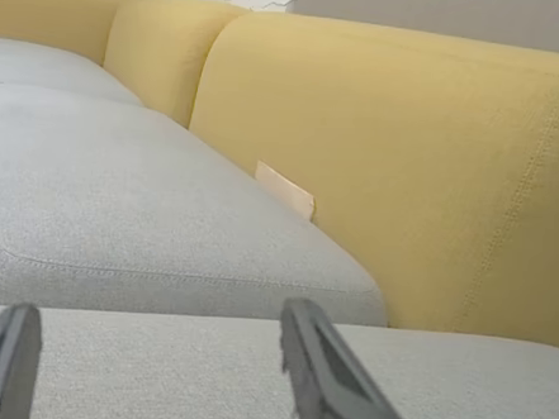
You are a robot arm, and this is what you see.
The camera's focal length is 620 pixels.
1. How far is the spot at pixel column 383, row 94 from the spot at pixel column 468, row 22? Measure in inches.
16.9 in.
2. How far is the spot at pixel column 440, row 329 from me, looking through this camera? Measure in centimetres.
87.3 cm.
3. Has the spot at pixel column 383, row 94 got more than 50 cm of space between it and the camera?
Yes.
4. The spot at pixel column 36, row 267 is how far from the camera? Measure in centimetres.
63.5 cm.
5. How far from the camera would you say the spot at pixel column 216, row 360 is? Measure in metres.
0.449 m.
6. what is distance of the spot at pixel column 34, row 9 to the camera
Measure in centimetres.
264.8 cm.
